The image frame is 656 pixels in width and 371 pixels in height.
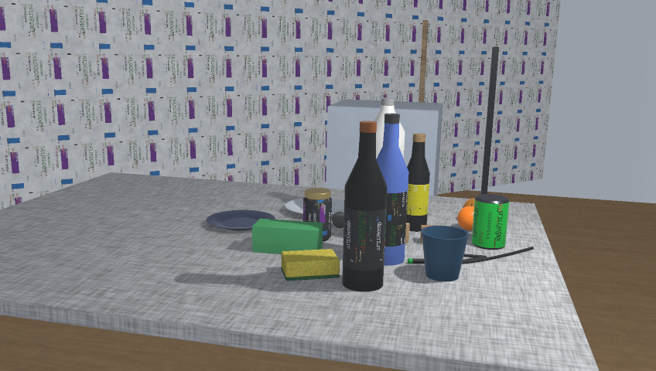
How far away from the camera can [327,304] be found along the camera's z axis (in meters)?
1.035

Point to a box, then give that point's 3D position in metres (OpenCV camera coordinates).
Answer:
[285,236], at (-0.088, 0.105, 1.268)

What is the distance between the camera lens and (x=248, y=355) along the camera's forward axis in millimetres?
2656

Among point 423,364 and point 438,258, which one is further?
point 438,258

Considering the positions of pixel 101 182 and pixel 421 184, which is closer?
pixel 421 184

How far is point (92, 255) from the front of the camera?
1250 millimetres

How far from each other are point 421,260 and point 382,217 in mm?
209

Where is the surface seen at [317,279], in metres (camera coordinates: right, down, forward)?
(-0.020, 0.177, 1.147)

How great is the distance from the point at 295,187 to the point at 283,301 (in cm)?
86.4

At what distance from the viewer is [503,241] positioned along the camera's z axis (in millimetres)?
1339

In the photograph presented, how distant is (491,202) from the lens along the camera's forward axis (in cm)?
131.3

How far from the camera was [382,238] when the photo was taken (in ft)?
3.570

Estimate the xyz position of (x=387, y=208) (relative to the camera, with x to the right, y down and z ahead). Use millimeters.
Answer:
(118, 45, 1201)

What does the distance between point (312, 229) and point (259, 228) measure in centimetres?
11.4

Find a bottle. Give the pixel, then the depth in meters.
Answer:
(395, 191), 1.195 meters

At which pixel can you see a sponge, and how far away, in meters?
[310,264], 1.138 meters

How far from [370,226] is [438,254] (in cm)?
15.7

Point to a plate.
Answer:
(237,219)

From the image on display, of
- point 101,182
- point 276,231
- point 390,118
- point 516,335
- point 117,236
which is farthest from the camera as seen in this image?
point 101,182

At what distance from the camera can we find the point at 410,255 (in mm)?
1290

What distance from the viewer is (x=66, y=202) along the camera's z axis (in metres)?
1.658
